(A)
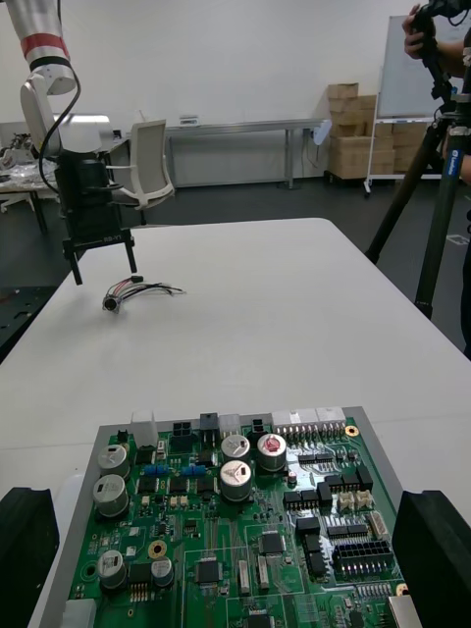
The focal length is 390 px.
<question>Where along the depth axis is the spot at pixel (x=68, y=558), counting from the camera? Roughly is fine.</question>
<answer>20cm</answer>
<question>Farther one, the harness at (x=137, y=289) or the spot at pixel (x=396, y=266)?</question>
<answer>the spot at pixel (x=396, y=266)</answer>
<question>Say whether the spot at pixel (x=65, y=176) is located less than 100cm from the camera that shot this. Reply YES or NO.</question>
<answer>YES</answer>
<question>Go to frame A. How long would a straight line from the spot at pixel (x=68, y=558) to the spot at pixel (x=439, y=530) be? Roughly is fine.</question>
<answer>19cm</answer>
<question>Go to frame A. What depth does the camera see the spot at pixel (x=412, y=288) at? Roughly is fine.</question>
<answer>234cm</answer>
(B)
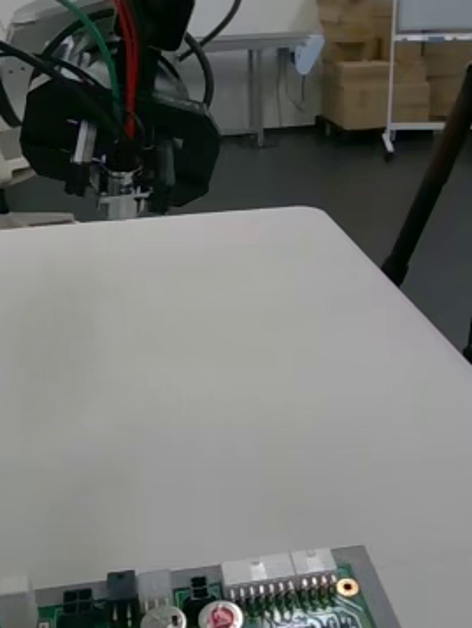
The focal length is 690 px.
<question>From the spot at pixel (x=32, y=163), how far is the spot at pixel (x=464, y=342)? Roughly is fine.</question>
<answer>207cm</answer>
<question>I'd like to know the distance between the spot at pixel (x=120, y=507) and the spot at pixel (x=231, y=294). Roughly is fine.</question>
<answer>44cm</answer>
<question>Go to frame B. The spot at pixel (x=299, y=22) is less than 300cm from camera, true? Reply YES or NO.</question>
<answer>NO</answer>
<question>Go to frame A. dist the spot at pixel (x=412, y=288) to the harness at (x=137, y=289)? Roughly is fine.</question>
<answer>202cm</answer>
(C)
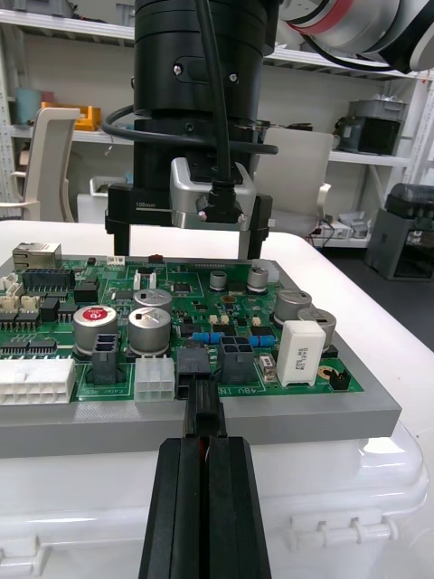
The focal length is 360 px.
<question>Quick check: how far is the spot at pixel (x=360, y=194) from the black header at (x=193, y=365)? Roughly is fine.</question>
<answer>335cm</answer>
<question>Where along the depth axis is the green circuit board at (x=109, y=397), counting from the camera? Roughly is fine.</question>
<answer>13cm</answer>
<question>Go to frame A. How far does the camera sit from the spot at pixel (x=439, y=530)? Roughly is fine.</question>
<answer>8cm</answer>
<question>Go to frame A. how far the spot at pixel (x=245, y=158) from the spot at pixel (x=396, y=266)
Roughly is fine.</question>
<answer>258cm</answer>
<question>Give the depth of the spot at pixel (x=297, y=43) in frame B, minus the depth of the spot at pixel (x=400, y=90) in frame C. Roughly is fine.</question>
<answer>180cm</answer>
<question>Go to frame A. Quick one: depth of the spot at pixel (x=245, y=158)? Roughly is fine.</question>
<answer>449cm</answer>
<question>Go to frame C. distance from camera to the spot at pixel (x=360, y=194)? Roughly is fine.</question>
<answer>311cm</answer>
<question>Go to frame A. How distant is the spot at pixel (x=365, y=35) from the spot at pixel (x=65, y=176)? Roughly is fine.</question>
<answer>458cm</answer>
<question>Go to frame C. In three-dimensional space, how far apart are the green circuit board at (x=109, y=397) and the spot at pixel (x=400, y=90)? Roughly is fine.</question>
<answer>336cm</answer>
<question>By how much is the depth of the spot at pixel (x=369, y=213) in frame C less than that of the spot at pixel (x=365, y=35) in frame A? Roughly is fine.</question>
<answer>95cm</answer>
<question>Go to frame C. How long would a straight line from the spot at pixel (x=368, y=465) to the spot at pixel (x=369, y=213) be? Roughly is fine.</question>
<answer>319cm</answer>
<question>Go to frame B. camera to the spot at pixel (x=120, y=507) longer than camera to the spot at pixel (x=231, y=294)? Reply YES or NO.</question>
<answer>NO</answer>
